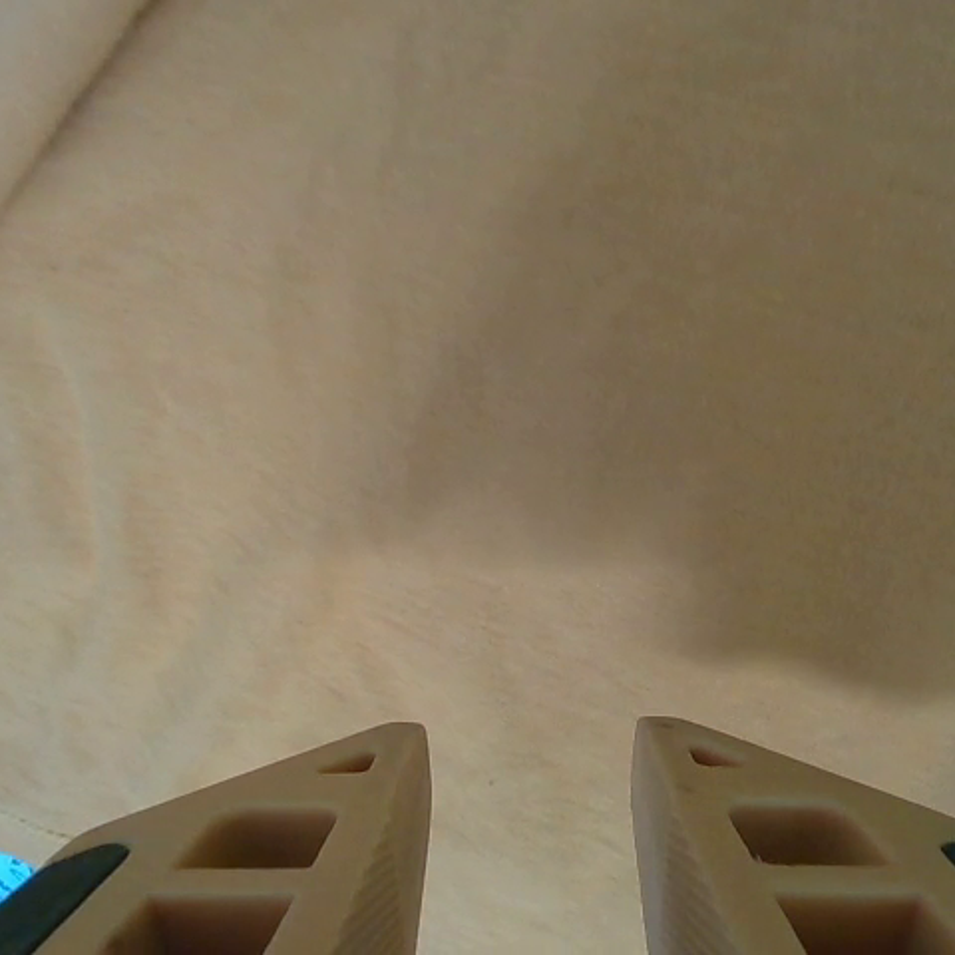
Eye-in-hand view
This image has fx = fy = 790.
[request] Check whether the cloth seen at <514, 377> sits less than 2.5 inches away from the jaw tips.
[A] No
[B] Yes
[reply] B
